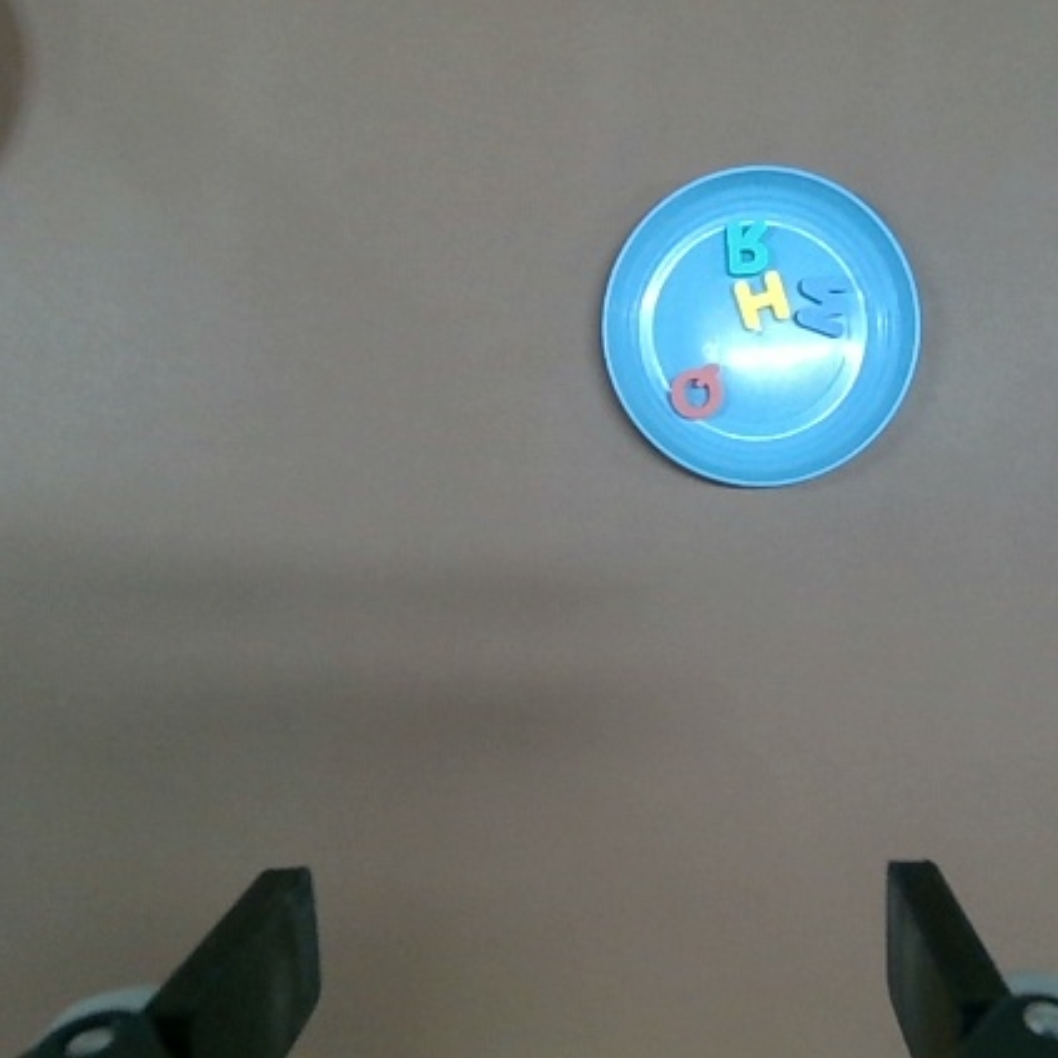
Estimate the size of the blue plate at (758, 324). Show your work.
Actual size ≈ 19.7 cm
Edges: (762, 166), (762, 485)
Apparent size = 485 − 166 = 319 px
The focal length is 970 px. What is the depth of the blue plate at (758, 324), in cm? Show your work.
Depth = focal length × actual size ÷ apparent size = 970 × 19.7 ÷ 319 = 59.9 cm
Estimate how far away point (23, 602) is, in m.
0.641
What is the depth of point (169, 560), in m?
0.638
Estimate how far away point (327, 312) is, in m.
0.626
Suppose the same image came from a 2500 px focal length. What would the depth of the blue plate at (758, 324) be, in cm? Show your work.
Depth = focal length × actual size ÷ apparent size = 2500 × 19.7 ÷ 319 = 154.4 cm
